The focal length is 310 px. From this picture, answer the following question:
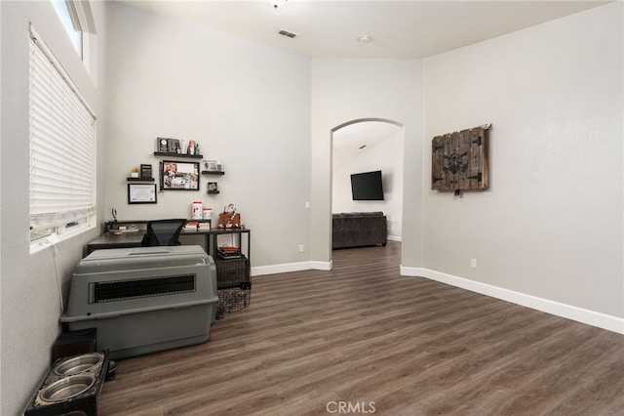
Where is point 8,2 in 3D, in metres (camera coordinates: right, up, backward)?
(-1.27, 0.86, -1.32)

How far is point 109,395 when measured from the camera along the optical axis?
1.87m

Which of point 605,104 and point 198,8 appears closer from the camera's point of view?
point 605,104

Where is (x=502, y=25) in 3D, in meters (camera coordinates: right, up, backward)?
(2.23, 2.13, -3.69)

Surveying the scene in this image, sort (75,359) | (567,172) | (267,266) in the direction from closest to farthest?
(75,359) → (567,172) → (267,266)

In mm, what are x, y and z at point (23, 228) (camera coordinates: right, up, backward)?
(-1363, -99, -1489)

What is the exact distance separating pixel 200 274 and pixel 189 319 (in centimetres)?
35

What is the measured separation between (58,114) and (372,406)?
2704 mm

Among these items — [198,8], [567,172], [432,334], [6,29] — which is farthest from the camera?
[198,8]

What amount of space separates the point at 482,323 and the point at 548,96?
253 centimetres

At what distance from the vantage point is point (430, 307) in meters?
3.48

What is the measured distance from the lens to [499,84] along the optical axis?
388cm

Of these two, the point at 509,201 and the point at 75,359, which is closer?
the point at 75,359

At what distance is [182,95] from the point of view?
4246 millimetres

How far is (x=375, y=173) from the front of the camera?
9953 mm

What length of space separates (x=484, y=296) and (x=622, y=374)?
177cm

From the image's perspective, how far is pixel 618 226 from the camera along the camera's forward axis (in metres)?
2.93

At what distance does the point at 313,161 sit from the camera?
5266mm

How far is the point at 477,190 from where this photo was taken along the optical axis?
413 cm

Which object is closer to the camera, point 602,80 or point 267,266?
point 602,80

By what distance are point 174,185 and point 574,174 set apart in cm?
461

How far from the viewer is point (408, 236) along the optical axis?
16.2 feet

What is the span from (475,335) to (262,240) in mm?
3087
